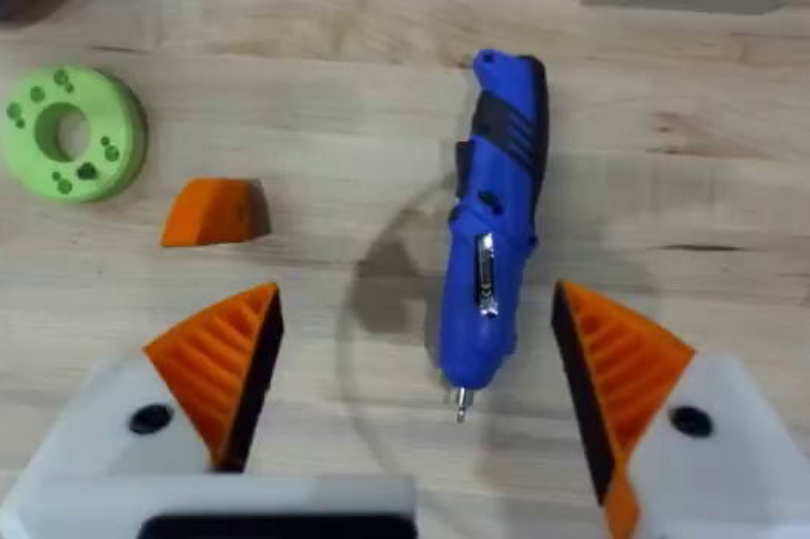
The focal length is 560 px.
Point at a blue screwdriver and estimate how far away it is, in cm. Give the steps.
Location: (500, 155)
Opposite edges: (479, 389), (510, 56)
Size in pixels = √((510 − 479)² + (389 − 56)²) = 334 px
True size ≈ 19.7 cm
Depth = focal length × true size ÷ size in pixels = 560 × 19.7 ÷ 334 = 33.0 cm
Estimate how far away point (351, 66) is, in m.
0.36
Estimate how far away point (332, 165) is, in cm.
37.0
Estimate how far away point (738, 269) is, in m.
0.36
